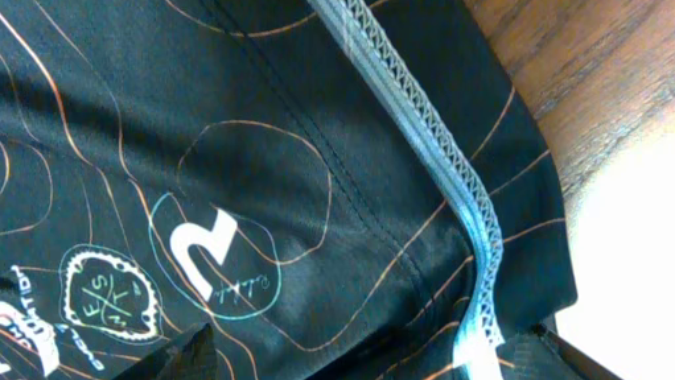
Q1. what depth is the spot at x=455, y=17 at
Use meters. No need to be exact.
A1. 0.08

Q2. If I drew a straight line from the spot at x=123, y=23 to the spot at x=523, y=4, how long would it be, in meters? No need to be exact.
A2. 0.09

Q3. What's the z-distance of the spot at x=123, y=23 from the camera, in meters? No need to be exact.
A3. 0.11

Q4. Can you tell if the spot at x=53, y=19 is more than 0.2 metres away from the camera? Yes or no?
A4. No

